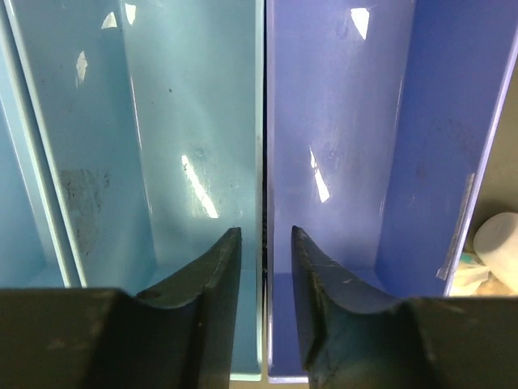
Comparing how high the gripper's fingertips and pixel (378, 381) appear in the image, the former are higher.
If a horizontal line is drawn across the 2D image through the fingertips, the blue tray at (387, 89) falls above it.
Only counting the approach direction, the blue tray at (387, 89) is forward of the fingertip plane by 6.6 centimeters.
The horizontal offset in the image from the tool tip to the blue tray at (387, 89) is 6.3 centimeters right.
